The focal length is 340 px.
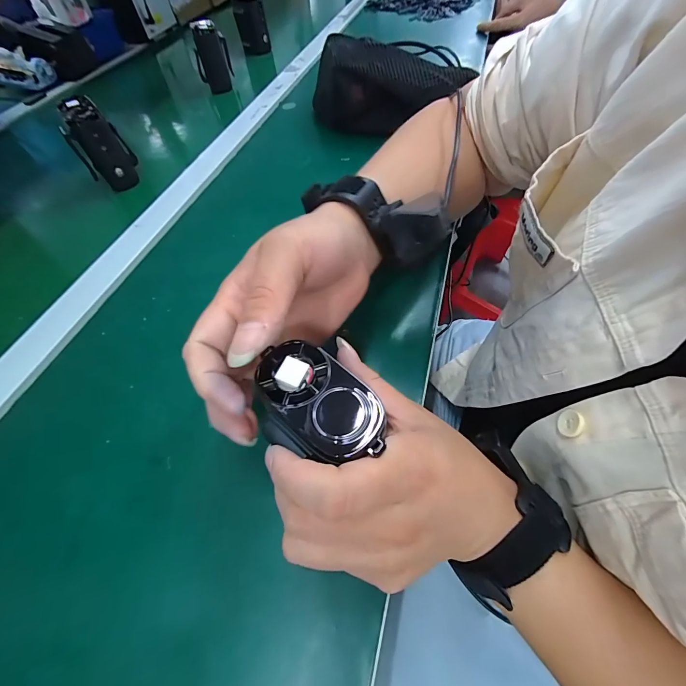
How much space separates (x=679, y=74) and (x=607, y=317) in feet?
0.372

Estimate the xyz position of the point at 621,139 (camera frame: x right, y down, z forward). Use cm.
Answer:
(14.9, -10.9, 18.0)

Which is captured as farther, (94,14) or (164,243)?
(94,14)

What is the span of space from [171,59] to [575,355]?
1.068m

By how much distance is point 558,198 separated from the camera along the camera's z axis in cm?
22.5

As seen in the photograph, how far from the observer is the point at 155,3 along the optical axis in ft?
2.510

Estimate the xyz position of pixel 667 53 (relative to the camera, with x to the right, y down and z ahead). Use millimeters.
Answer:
(149, -133, 155)

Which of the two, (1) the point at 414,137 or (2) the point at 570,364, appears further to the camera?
(1) the point at 414,137

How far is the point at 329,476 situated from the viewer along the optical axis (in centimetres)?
12.9

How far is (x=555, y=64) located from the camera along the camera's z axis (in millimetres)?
215

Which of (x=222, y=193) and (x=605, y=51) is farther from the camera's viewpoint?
(x=222, y=193)

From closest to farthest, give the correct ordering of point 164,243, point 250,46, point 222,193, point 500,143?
point 500,143 < point 164,243 < point 222,193 < point 250,46

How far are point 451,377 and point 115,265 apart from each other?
40.0 cm

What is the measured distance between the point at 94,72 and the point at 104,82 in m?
0.020

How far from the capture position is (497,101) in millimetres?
256

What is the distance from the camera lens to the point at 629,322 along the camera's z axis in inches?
6.49

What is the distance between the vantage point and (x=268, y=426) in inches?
6.33

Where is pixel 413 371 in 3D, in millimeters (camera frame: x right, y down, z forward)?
(57, 23, 271)

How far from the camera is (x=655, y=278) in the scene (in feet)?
0.520

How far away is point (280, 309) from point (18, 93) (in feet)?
2.944

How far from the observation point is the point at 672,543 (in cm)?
13.3

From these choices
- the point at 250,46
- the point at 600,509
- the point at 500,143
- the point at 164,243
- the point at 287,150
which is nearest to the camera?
the point at 600,509

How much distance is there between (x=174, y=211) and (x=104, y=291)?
0.125m
